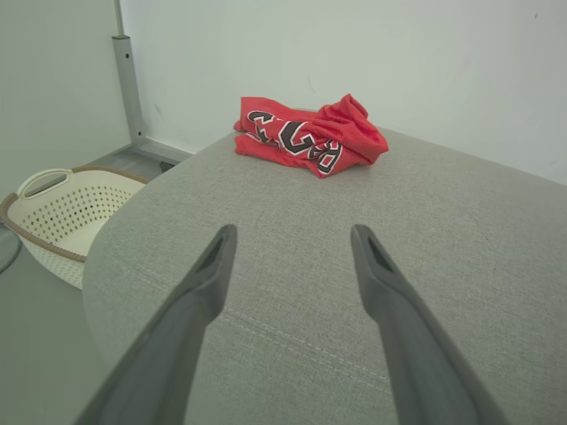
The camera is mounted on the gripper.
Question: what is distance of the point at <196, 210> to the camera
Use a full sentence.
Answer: Looking through the camera, the point at <196, 210> is about 0.292 metres away.

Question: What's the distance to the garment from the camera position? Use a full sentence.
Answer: The garment appears at a camera distance of 0.328 metres.

